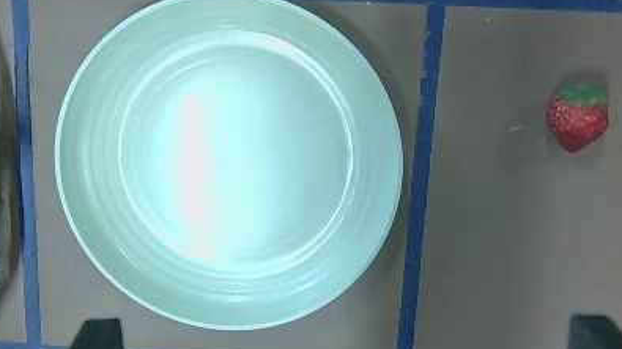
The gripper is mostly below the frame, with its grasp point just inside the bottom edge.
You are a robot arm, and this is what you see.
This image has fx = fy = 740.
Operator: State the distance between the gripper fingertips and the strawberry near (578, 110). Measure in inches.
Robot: 11.1
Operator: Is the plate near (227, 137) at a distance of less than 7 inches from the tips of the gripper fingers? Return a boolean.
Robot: False
